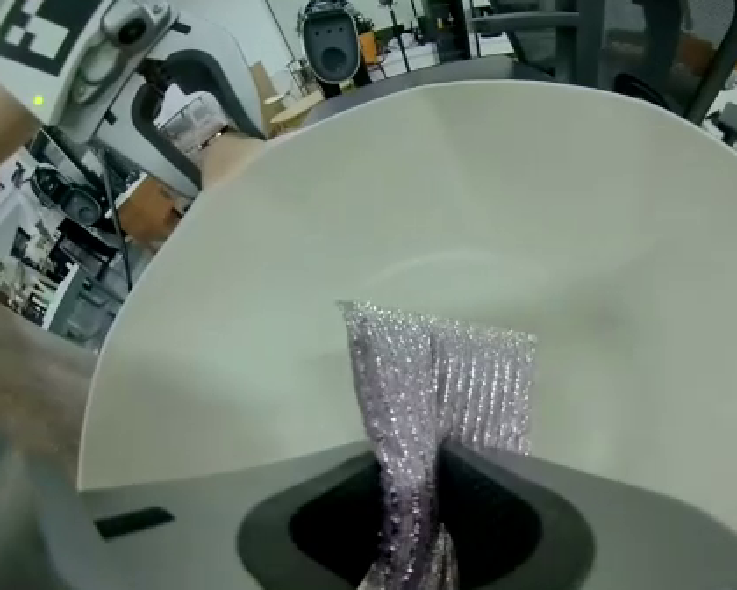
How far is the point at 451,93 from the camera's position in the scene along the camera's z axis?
4.83 inches

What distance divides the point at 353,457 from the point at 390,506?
0.073 ft

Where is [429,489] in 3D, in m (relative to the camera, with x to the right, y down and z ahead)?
(0.019, 0.069, 0.079)

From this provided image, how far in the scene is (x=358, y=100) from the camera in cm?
51.1

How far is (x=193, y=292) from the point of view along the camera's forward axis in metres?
0.15

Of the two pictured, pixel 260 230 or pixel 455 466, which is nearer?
pixel 455 466

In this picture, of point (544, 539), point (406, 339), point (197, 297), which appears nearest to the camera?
point (544, 539)

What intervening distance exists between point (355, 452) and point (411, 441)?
2.1 centimetres

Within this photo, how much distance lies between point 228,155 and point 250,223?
2.27 inches

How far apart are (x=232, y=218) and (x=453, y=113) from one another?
0.475 ft

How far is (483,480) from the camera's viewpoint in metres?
0.06

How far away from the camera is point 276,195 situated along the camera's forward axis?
0.524 feet

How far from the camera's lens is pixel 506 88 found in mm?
107

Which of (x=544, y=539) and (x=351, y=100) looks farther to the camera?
(x=351, y=100)

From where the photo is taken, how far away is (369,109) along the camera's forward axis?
14.1 cm

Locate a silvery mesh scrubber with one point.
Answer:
(446, 385)

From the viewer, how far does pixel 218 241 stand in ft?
0.52

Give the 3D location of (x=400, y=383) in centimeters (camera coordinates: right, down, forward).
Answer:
(1.2, 3.4, 9.7)
